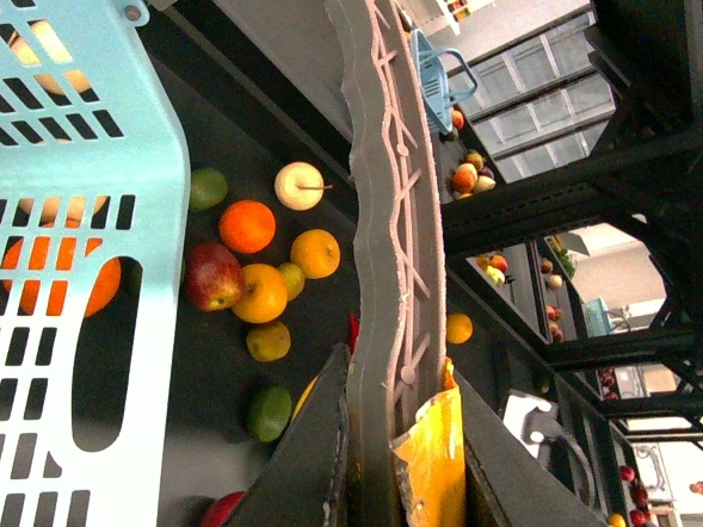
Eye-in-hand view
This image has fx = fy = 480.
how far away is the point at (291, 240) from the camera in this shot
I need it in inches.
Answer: That's 32.1 in.
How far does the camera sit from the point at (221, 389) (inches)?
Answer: Approximately 24.0 in.
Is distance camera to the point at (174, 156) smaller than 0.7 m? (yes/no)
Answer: yes
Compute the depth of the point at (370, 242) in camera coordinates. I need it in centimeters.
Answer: The depth is 8.3 cm.
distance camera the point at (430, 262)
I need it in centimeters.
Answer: Depth: 8.6 cm.
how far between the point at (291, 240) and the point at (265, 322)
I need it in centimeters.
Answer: It's about 18.4 cm.
